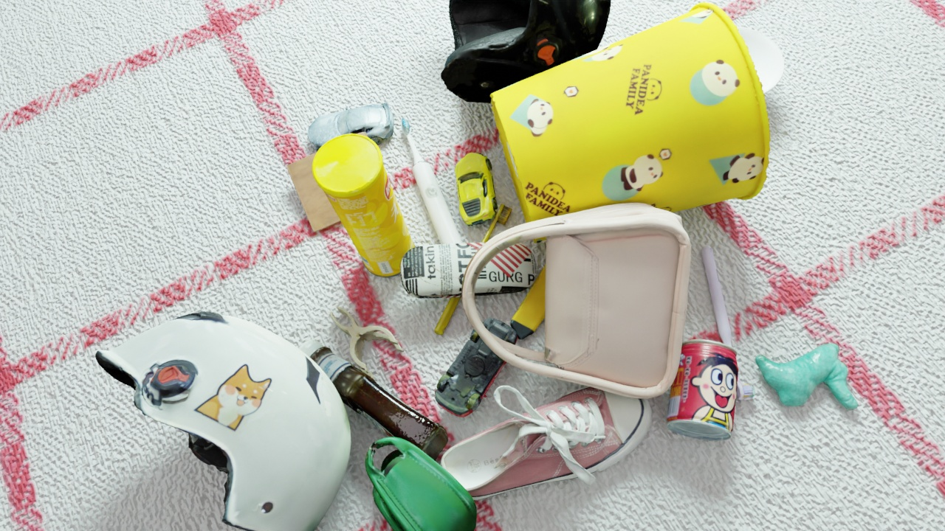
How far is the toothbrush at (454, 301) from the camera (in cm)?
83.6
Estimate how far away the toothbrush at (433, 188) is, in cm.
88.5
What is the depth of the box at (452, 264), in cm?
80.1
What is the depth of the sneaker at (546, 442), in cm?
70.6
